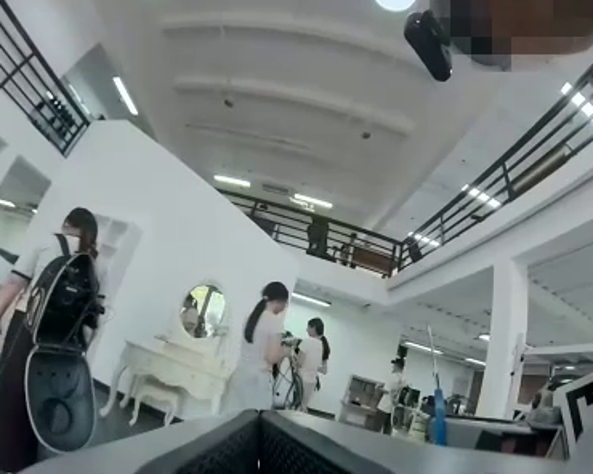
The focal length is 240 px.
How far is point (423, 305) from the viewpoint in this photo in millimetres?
4113

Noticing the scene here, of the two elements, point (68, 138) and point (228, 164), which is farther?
point (228, 164)

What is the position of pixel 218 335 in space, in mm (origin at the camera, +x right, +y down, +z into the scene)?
(-755, 958, 2141)

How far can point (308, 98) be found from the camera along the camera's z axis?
5.296m

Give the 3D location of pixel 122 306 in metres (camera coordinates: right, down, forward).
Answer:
(-1.866, 0.690, 2.110)

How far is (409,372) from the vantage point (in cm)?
502.2

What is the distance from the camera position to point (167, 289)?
227.0 cm

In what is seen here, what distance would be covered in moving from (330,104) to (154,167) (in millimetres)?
4103

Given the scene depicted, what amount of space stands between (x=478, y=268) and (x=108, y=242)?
12.905 ft

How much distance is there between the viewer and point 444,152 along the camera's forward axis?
405.3 centimetres

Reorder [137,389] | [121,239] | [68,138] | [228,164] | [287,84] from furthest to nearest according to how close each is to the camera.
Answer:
[228,164] > [287,84] > [68,138] > [121,239] > [137,389]

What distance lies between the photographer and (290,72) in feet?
16.446

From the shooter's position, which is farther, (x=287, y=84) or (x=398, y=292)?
(x=287, y=84)

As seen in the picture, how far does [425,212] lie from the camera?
7338 mm

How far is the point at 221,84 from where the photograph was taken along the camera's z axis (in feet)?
17.633

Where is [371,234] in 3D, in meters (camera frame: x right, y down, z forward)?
(1.436, -0.069, 4.711)

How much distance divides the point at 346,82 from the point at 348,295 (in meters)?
4.364

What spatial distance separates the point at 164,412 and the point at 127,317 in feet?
3.583

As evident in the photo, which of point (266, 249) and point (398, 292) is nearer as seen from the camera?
point (266, 249)

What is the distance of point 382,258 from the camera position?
15.165 ft

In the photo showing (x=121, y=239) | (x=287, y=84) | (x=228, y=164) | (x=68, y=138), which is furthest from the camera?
(x=228, y=164)

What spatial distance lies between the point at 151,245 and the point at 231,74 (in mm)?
4779

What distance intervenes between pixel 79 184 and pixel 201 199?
76.84 inches
